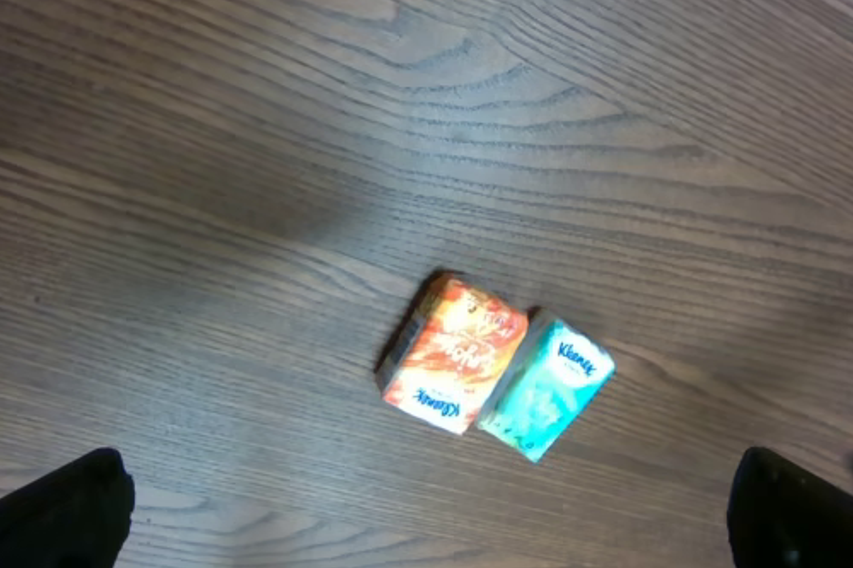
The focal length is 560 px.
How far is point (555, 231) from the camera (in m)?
0.305
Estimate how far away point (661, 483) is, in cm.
37.8
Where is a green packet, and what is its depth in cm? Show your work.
Location: (560, 370)
Edge pixels: (509, 444), (581, 333)
Apparent span = sqrt((581 - 509)^2 + (444 - 333)^2) = 132 px
Physical span: about 7.4 cm
Distance from the camera = focal length * physical span / apparent span = 560 * 7.4 / 132 = 31.4 cm
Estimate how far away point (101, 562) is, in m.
0.088
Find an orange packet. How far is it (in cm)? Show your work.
Location: (461, 335)
Edge pixels: (414, 415), (487, 292)
Apparent span = sqrt((487 - 414)^2 + (415 - 292)^2) = 143 px
Physical span: about 7.6 cm
Distance from the camera = focal length * physical span / apparent span = 560 * 7.6 / 143 = 29.8 cm
